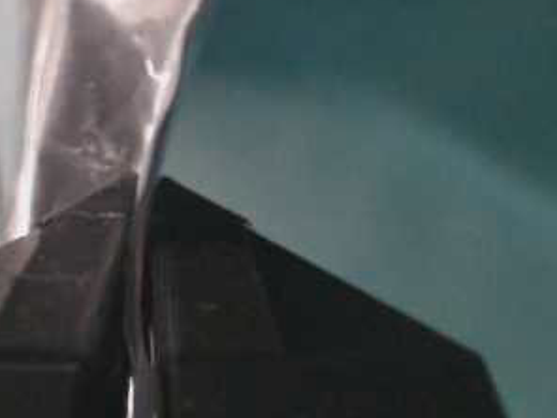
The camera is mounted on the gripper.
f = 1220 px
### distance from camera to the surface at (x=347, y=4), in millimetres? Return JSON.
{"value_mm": 213}

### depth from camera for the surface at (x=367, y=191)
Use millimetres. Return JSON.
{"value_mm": 217}

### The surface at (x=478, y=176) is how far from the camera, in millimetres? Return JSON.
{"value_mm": 204}

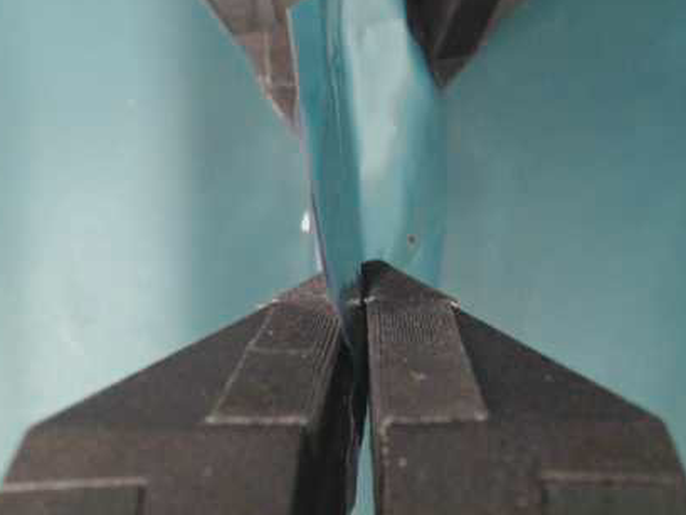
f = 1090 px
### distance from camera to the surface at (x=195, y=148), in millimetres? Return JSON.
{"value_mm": 310}

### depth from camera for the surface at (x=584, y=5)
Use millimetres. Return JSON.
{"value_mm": 291}

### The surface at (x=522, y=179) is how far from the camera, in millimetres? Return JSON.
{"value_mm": 312}

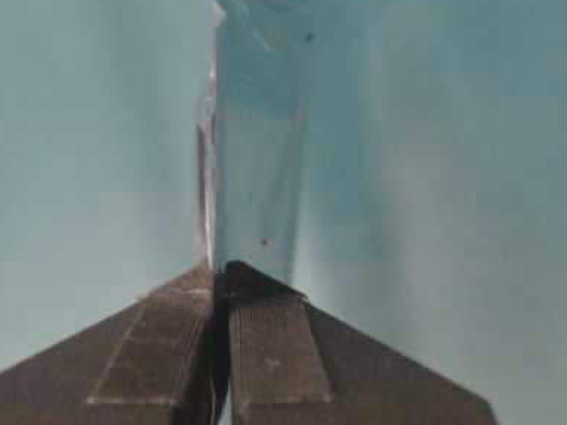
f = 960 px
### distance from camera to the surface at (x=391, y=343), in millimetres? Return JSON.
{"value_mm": 375}

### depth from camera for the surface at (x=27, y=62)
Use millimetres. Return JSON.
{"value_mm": 364}

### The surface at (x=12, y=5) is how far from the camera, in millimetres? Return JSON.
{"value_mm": 357}

